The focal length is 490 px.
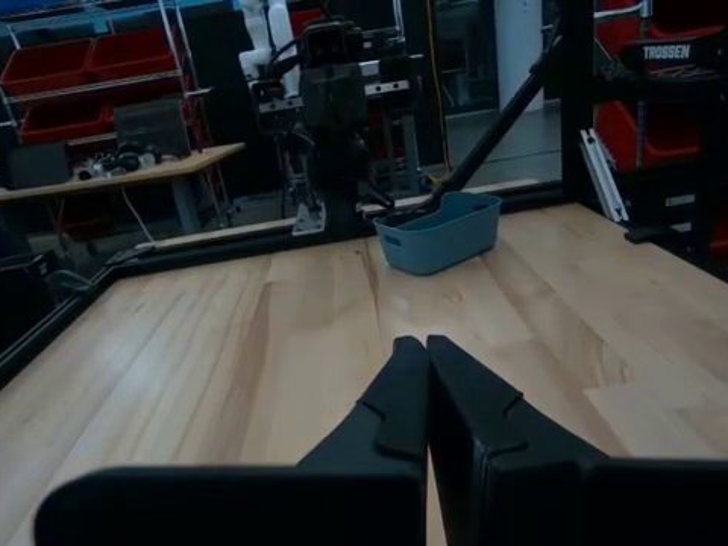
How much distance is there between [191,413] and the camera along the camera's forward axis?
0.41 m

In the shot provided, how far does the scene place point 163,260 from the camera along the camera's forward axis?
760mm

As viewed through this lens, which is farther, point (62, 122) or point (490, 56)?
point (490, 56)

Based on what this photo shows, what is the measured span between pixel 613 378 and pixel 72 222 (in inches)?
148.46

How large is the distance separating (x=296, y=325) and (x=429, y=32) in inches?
164.37

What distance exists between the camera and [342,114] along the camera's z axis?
21.08 inches

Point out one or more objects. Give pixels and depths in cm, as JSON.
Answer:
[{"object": "blue tray", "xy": [437, 232], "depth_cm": 57.4}]

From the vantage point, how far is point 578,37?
2.164ft

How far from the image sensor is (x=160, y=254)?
31.49 inches

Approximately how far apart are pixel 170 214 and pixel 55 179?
617 millimetres

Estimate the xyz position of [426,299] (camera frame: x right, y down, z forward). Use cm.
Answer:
(6.8, 2.9, 53.1)

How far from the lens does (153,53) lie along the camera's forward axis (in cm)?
332.5

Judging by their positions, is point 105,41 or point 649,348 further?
point 105,41

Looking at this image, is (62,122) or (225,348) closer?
(225,348)

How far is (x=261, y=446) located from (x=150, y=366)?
19.9 centimetres

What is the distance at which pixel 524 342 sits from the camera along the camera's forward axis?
0.43 m

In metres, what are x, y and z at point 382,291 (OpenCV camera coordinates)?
(0.022, 0.022, 0.566)

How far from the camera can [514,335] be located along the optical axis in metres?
0.44
